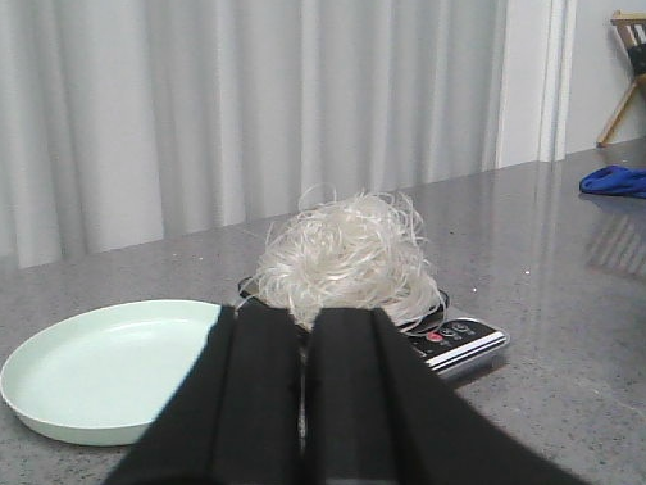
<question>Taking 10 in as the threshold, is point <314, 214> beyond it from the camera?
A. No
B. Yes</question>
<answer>B</answer>
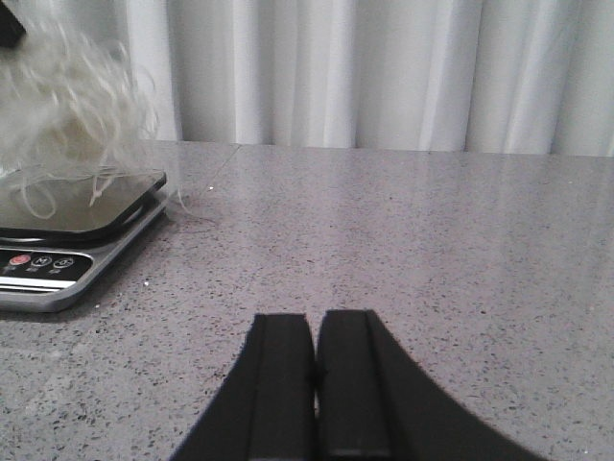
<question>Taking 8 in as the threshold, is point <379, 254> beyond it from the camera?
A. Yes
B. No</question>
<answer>A</answer>
